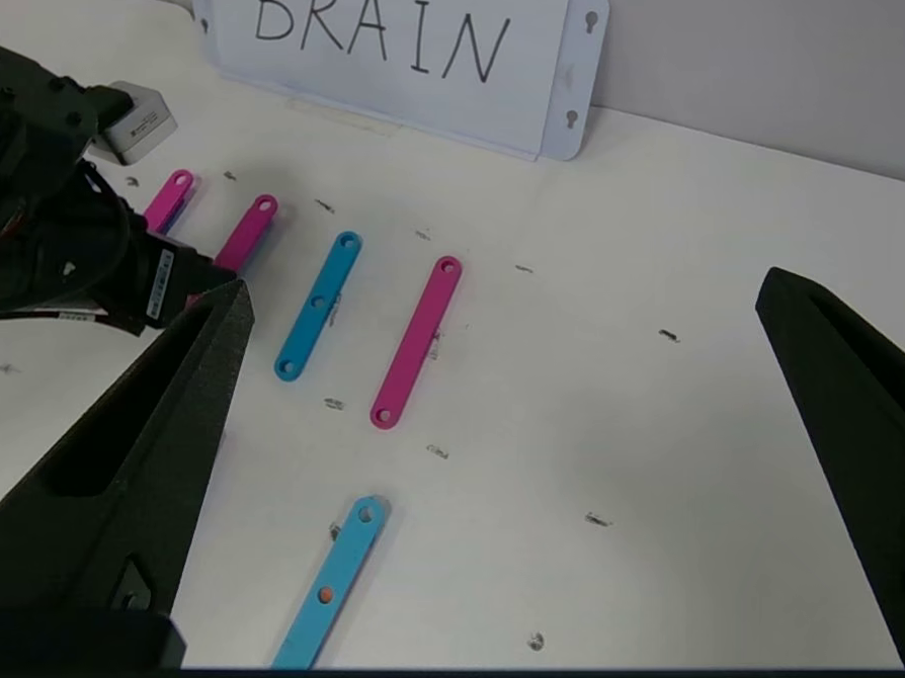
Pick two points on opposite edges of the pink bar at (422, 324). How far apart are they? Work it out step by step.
Actual size ≈ 12.9 cm
Endpoints: (379, 427), (452, 257)
Apparent size = √((452 − 379)² + (427 − 257)²) = 185 px
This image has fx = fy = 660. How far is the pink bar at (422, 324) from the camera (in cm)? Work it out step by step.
Distance from the camera = focal length × actual size / apparent size = 660 × 12.9 / 185 = 46.0 cm
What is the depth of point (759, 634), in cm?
35.1
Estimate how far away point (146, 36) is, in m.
0.610
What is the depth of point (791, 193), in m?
0.457
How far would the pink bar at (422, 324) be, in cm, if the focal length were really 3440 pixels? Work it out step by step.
Distance from the camera = focal length × actual size / apparent size = 3440 × 12.9 / 185 = 239.9 cm
